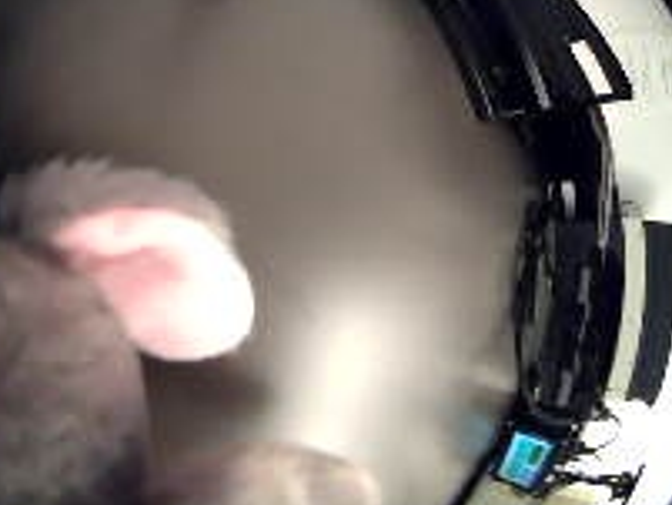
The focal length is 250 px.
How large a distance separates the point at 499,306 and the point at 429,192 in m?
0.14

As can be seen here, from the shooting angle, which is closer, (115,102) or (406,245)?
(115,102)

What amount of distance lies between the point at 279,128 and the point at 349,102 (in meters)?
0.04

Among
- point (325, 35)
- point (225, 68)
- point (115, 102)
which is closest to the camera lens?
point (115, 102)

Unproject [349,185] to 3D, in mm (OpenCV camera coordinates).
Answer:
(6, -28, 107)

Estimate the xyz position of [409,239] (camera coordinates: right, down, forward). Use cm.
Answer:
(3.8, -0.7, 13.2)

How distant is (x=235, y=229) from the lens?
82mm

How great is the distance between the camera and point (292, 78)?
91 millimetres

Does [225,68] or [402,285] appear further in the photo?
[402,285]

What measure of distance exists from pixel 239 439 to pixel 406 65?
218mm

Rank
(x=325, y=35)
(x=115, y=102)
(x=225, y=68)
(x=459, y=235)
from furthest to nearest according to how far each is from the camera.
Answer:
(x=459, y=235)
(x=325, y=35)
(x=225, y=68)
(x=115, y=102)

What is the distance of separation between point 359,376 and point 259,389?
0.157 ft

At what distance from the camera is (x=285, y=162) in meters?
0.09

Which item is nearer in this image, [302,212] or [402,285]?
[302,212]

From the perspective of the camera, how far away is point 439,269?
0.15m

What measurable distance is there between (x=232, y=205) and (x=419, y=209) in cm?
10.0

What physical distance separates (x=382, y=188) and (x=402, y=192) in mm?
15

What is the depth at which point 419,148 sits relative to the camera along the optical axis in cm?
14.0

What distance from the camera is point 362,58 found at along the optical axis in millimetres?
116

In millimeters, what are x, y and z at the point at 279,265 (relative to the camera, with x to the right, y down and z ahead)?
(-21, 5, 91)

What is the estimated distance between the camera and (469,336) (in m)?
0.18

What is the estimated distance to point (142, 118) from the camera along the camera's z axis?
6.0cm

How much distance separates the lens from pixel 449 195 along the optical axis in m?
0.16
